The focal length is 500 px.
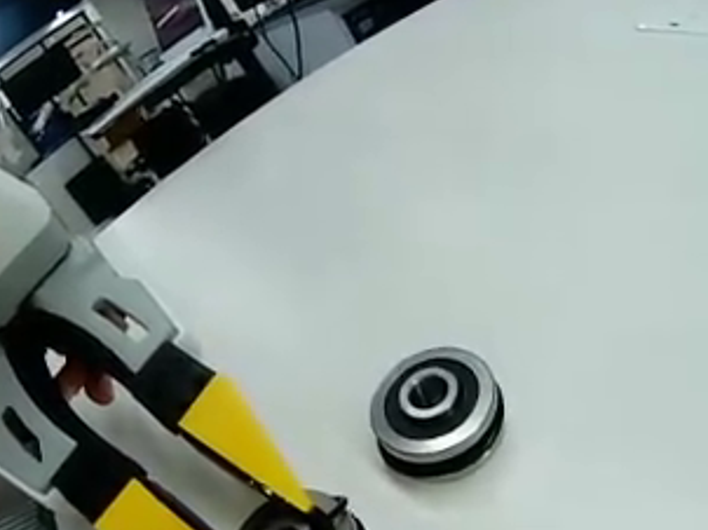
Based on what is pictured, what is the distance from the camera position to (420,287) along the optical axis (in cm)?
22.3

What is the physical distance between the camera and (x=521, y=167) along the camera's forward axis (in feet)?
0.880

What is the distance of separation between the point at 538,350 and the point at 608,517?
0.224 ft

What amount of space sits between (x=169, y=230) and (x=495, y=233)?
311 mm

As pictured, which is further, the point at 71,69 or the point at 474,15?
the point at 71,69

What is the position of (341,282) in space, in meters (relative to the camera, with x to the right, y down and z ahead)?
(-0.006, 0.009, 0.253)

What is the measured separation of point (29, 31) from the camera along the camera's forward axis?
12.897ft

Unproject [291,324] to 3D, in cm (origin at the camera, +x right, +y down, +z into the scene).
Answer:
(-3.0, 2.9, 24.3)

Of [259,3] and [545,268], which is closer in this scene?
[545,268]

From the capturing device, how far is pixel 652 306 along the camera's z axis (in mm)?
160

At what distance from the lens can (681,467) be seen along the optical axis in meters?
0.112

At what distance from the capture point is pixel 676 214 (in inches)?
7.43

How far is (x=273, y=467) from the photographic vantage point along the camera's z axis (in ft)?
0.429

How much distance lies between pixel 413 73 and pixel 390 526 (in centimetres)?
45.4

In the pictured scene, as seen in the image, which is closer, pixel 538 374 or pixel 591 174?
pixel 538 374

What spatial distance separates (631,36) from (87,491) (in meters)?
0.494

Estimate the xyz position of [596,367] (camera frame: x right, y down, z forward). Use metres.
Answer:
(0.084, 0.032, 0.153)

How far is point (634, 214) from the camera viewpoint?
20.1cm

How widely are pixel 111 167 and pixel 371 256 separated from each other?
12.533ft

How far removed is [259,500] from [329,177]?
251 millimetres

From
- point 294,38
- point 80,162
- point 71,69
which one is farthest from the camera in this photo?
point 80,162

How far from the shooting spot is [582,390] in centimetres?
14.9

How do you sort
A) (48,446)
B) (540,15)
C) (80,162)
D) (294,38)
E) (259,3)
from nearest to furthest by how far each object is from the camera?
1. (48,446)
2. (540,15)
3. (294,38)
4. (259,3)
5. (80,162)
